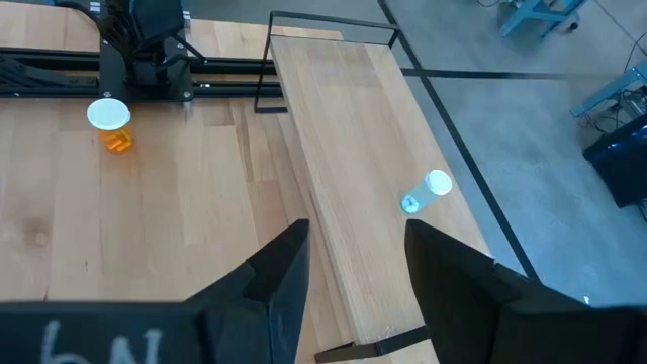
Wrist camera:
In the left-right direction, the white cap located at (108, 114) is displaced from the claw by 28.0 centimetres left.
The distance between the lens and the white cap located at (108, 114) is 40.4 centimetres.
